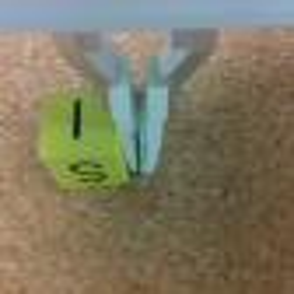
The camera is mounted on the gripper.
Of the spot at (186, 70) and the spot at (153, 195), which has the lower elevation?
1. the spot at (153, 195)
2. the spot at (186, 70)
1
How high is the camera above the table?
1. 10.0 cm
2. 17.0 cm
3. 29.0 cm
2
